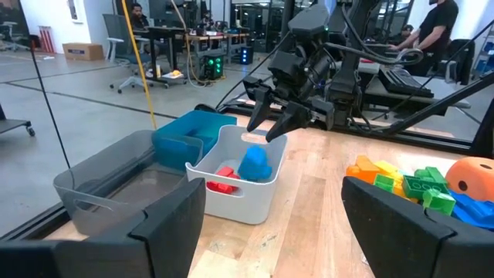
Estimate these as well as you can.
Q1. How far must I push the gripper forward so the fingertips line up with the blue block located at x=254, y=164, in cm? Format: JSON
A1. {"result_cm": 30.0}

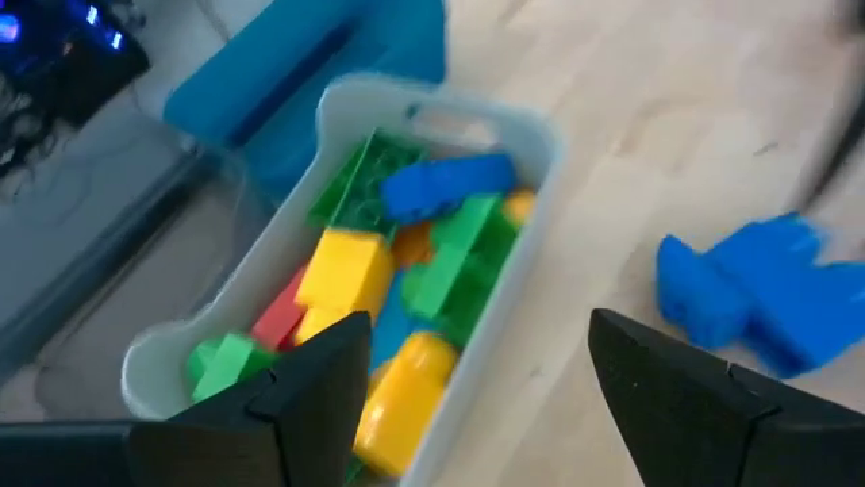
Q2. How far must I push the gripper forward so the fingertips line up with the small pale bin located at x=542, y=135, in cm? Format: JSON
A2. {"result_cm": 11.2}

